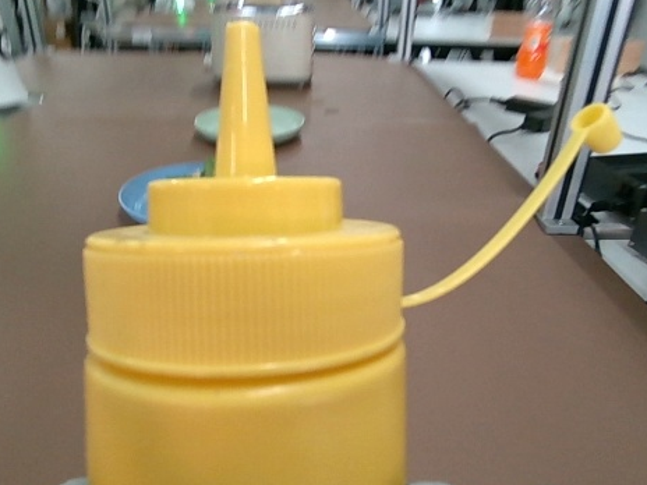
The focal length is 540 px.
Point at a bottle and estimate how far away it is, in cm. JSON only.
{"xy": [244, 363], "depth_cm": 7.7}
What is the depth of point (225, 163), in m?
0.108
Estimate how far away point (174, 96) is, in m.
1.224
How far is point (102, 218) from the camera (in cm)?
67.5
